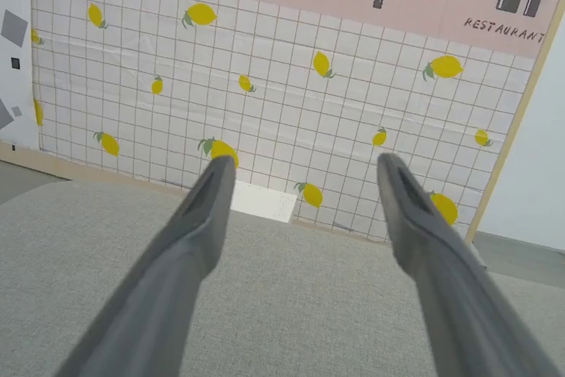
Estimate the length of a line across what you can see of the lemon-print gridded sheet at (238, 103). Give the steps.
Actual size: about 126.9 cm
Endpoints: (34, 60), (496, 158)
Apparent size = sqrt((496 - 34)^2 + (158 - 60)^2) = 472 px
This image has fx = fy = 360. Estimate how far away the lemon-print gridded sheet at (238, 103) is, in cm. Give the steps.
Distance = focal length * actual size / apparent size = 360 * 126.9 / 472 = 96.8 cm
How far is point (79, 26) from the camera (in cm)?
95.2
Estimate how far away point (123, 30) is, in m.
0.94
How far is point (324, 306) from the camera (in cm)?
33.8
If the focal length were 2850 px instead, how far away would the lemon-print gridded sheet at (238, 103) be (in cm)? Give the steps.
Distance = focal length * actual size / apparent size = 2850 * 126.9 / 472 = 766.2 cm
